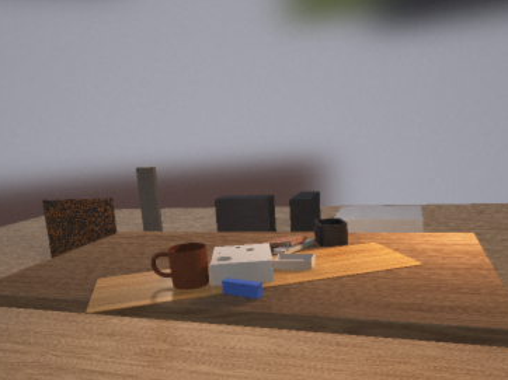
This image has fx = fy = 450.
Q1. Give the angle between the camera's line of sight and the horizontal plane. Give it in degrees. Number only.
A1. 7

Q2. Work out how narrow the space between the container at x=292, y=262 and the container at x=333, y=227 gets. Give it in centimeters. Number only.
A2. 14

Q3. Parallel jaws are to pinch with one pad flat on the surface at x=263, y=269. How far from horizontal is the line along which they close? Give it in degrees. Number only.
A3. 0

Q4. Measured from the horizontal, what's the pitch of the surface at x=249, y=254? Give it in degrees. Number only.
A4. 0

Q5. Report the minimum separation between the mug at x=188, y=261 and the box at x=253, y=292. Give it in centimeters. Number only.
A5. 6

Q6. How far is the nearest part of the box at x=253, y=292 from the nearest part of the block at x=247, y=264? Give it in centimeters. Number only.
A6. 3

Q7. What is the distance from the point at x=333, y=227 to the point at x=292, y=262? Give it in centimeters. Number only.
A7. 21

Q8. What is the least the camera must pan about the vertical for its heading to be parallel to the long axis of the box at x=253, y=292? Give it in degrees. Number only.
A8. 58

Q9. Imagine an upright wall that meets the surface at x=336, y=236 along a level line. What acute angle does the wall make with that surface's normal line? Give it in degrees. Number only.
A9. 90

